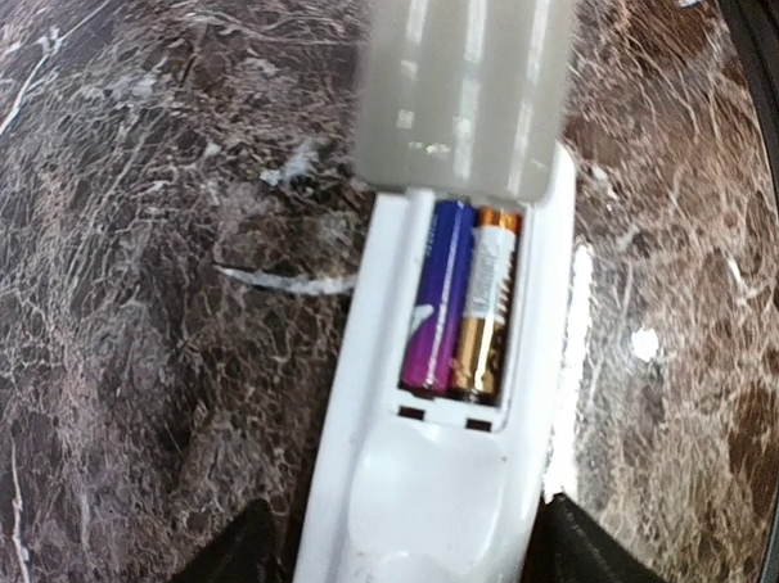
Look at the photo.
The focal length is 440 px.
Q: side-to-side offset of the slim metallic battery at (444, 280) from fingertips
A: Right 0.3 inches.
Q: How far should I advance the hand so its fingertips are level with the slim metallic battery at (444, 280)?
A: About 0.9 inches.
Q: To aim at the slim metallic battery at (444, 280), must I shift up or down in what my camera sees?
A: Up.
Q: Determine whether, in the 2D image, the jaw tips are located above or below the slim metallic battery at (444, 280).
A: Below.
